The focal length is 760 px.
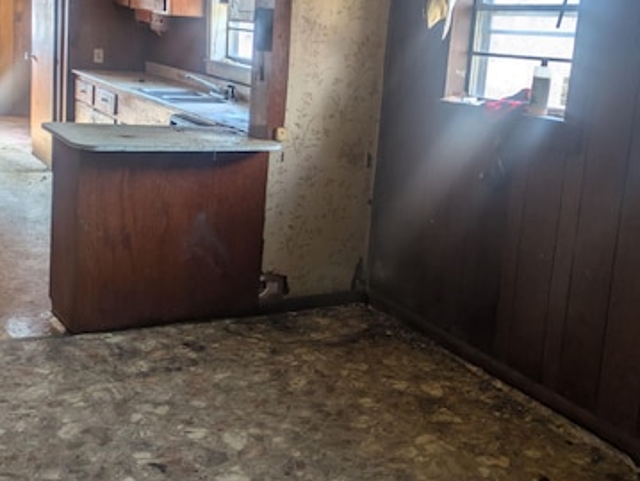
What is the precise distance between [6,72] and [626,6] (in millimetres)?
8307

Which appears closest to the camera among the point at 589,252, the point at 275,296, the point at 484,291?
the point at 589,252

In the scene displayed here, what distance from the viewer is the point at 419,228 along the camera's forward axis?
144 inches

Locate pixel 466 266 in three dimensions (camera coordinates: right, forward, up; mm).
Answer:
(655, 3356, -116)

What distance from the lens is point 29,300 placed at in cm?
381

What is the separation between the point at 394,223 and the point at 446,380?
948 mm

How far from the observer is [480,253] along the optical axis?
3.26 m

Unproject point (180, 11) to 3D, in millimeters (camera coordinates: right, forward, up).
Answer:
(-1035, 5726, 1722)

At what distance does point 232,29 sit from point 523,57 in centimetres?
294

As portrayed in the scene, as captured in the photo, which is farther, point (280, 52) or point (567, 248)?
point (280, 52)

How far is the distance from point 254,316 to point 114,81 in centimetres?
305

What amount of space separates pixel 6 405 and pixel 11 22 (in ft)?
24.3

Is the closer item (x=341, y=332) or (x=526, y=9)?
(x=526, y=9)

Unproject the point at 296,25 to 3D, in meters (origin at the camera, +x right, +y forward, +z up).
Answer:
(-0.11, 3.53, 1.01)

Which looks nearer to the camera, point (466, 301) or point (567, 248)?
point (567, 248)

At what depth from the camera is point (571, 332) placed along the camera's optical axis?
9.33 feet

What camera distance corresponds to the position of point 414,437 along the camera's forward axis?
271 centimetres

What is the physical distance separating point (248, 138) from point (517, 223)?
4.51ft

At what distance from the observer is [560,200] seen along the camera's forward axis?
2.83 meters

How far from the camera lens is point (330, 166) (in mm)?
3814

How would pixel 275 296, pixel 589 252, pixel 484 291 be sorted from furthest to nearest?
1. pixel 275 296
2. pixel 484 291
3. pixel 589 252

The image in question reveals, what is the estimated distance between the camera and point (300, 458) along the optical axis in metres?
2.56

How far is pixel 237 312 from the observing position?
3748 millimetres
